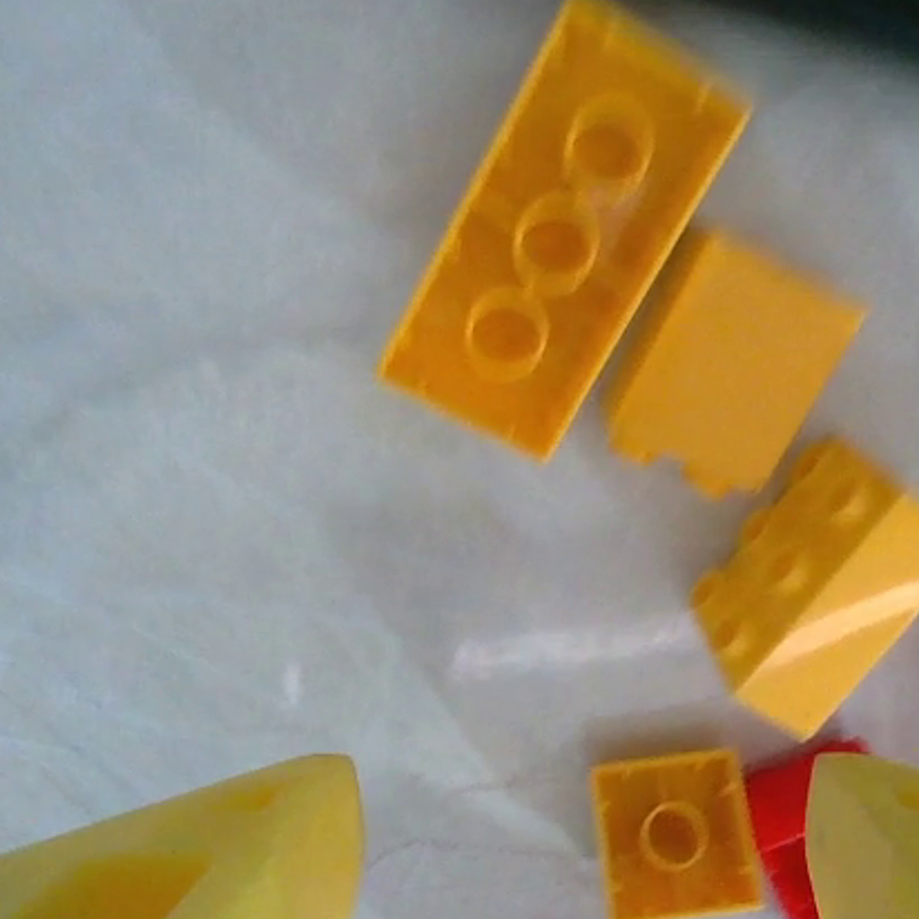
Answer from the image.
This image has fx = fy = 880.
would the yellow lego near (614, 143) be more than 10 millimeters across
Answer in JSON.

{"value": true}

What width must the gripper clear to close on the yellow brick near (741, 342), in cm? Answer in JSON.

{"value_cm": 3.3}

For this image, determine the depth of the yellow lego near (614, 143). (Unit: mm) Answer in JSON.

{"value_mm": 131}

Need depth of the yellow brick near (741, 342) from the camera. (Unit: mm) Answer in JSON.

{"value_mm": 149}

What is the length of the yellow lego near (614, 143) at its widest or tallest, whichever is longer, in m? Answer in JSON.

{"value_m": 0.063}

